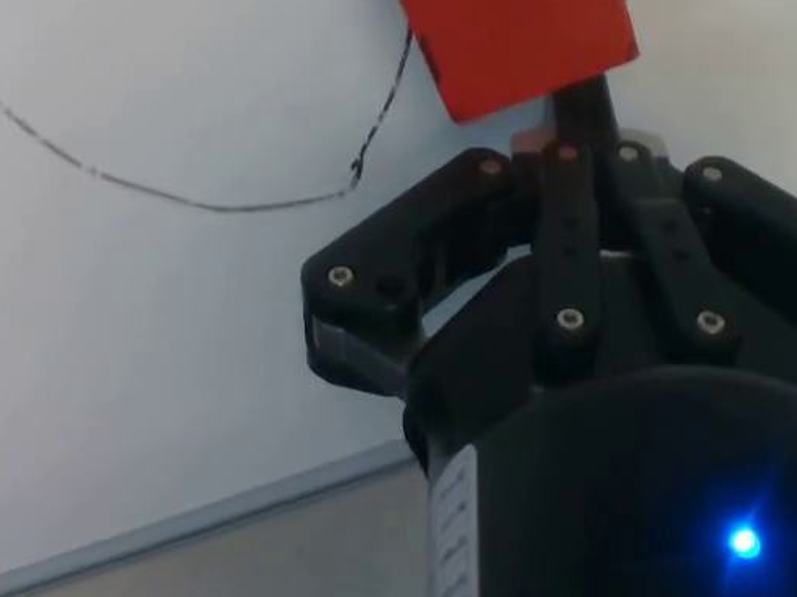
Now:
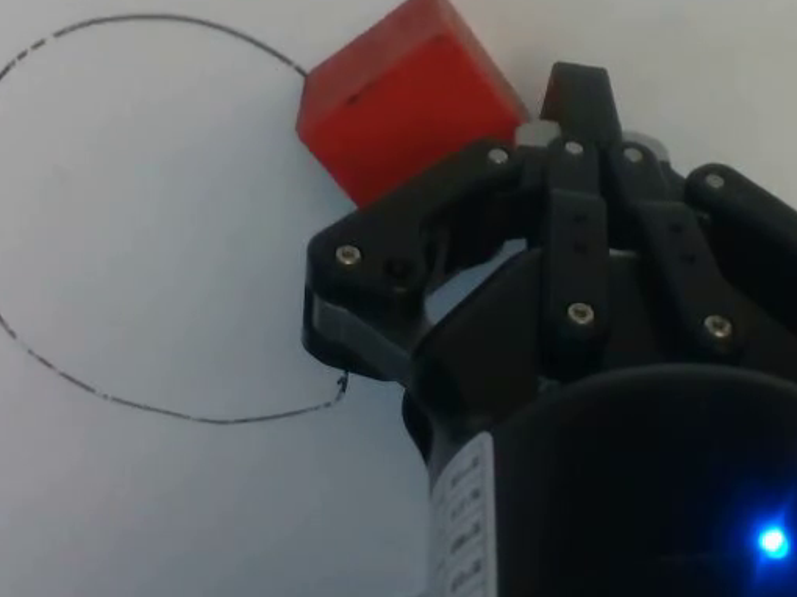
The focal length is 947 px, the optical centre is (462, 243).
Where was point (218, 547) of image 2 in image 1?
[227, 357]
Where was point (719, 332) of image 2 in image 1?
moved
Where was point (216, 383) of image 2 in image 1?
[217, 162]
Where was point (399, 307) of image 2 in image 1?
moved
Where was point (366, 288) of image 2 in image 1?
moved
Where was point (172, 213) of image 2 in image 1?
out of view
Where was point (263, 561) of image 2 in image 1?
[276, 375]
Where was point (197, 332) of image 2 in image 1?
[193, 98]
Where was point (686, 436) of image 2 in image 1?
on the gripper
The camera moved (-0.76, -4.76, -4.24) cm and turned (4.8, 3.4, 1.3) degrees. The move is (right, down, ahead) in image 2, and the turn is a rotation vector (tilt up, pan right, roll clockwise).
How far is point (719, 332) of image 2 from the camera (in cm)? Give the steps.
In image 1: it moved, so can't triangulate
Estimated depth: about 13.6 cm
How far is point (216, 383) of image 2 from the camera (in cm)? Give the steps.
In image 1: (217, 162)
Lens distortion: small
Without the rotation = (217, 162) rotated by (-4.8, -3.4, -1.3) degrees = (156, 247)
Disparity in y = 247 - 383 = -136 px
Pixels from centre = 247 - 243 = 4 px
Depth = (focal length * move down - pixels from centre * move ahead) / disparity = (947 * (-4.76) - 4 * (-4.24)) / (-136) = (-4507.72 - (-16.96)) / (-136) = -4490.76 / (-136) = 33.0 cm
